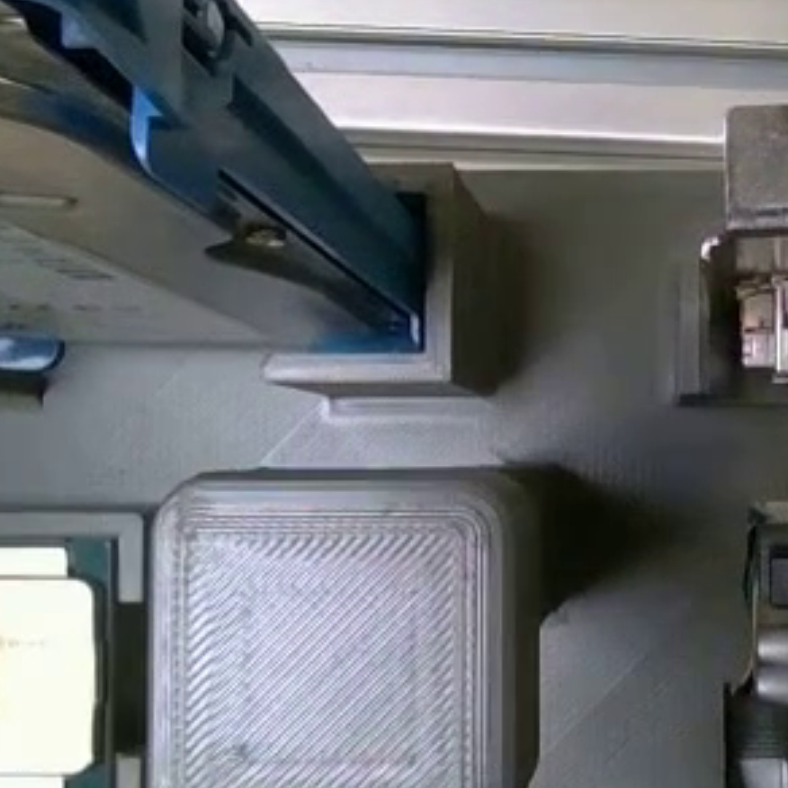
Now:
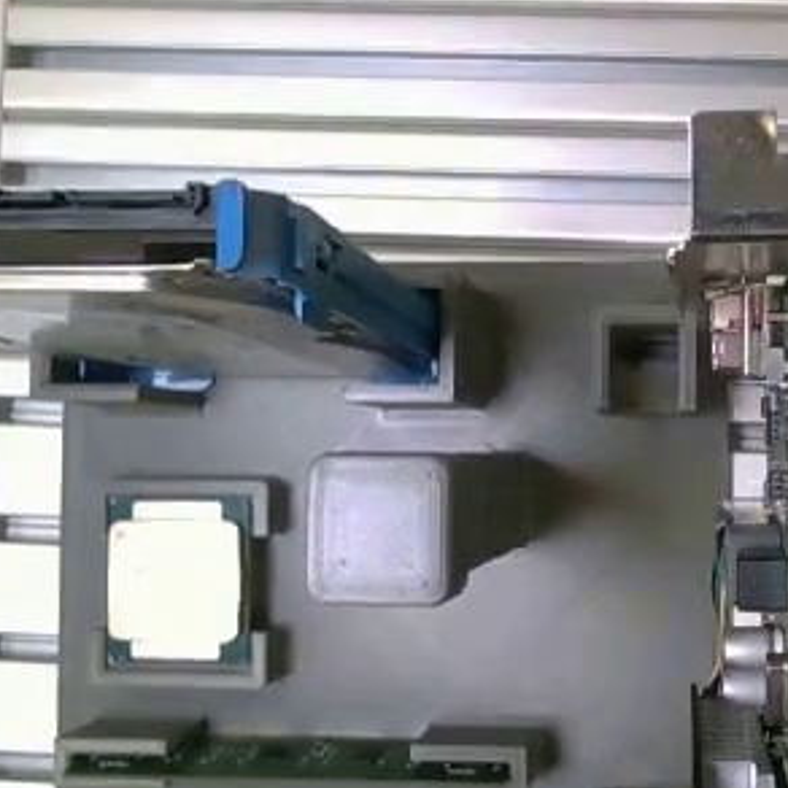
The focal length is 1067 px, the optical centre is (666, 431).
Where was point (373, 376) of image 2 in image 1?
[318, 343]
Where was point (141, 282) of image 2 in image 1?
out of view
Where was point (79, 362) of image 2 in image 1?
out of view
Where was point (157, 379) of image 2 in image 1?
out of view
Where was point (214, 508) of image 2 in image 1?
[55, 558]
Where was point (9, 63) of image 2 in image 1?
out of view
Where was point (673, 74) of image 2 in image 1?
out of view
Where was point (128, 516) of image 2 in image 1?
out of view
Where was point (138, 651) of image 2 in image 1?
out of view
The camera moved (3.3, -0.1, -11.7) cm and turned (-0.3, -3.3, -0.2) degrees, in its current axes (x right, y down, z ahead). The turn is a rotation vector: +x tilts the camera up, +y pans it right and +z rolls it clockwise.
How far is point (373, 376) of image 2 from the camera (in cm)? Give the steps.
Same point in image 1: (318, 343)
Lens distortion: small
With the camera's turn undone = (318, 343) rotated by (0.3, 3.3, 0.2) degrees = (385, 338)
Shift in y = 338 - 376 = -38 px
Pixels from centre = 338 - 431 = -93 px
Depth = (focal length · move down - pixels from centre · move ahead) / shift = (1067 · (-0.1) - (-93) · (-11.7)) / (-38) = (-106.7 - 1088.1) / (-38) = -1194.8 / (-38) = 31.4 cm
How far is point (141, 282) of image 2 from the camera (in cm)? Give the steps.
Same point in image 1: out of view, so can't triangulate
Estimated depth ≈ 19.2 cm
